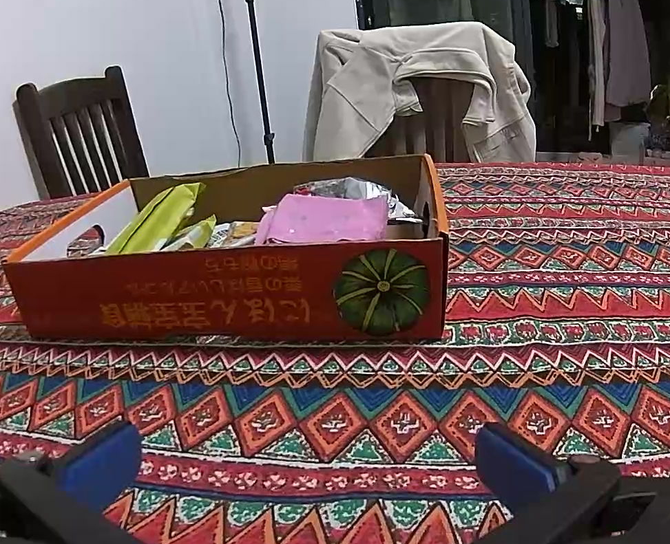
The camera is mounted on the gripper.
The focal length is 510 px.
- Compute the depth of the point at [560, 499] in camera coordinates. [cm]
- around 7.2 cm
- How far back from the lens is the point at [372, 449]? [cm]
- around 23.9 cm
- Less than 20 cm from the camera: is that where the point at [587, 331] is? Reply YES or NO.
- NO
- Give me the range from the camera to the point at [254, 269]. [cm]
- around 31.1 cm
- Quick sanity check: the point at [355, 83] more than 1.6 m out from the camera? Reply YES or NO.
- NO
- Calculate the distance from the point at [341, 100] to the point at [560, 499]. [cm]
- around 122.4 cm
